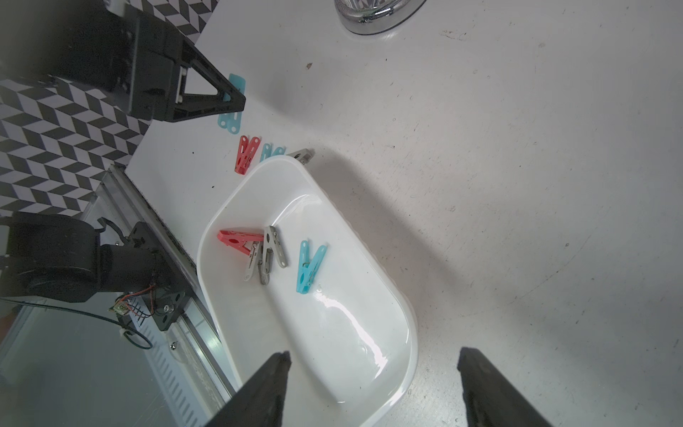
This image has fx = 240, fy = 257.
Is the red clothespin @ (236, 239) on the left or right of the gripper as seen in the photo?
Left.
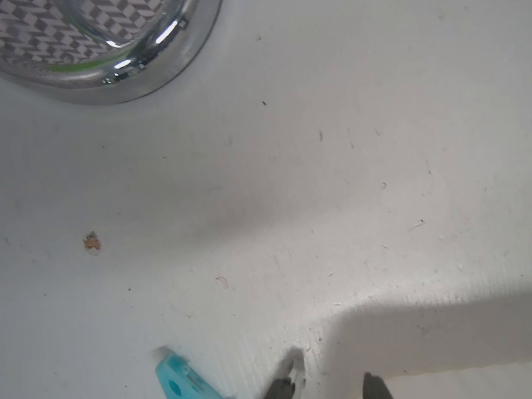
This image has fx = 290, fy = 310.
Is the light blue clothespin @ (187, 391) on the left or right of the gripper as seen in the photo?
Left.
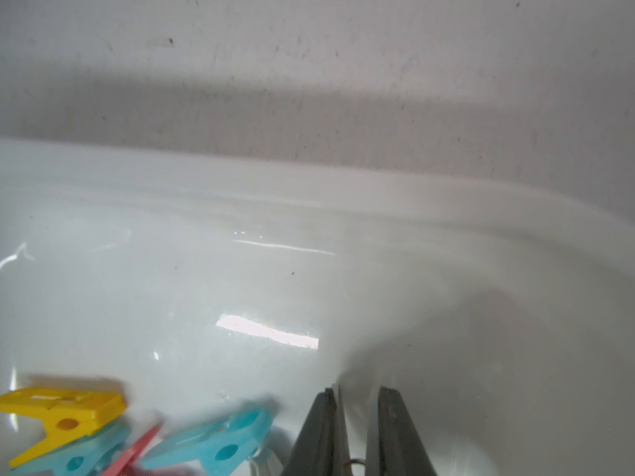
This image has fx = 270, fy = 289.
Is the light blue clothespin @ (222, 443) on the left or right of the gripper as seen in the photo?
Left.
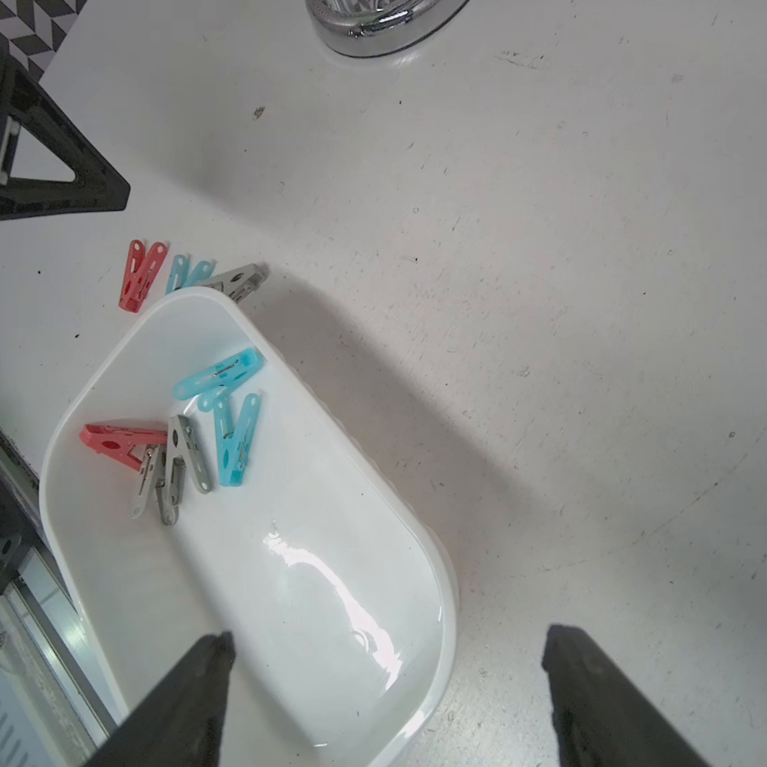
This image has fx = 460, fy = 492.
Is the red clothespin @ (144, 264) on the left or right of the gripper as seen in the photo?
Left.
